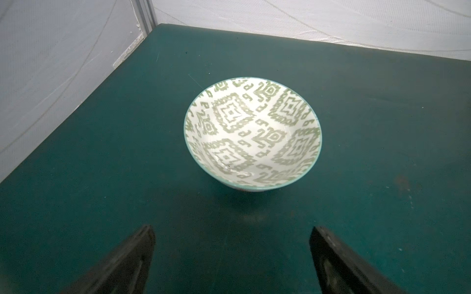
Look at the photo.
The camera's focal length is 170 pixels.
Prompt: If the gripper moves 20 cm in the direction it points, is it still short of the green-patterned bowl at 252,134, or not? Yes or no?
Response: No

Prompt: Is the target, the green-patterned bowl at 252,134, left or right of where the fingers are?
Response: Right, judging by the image.

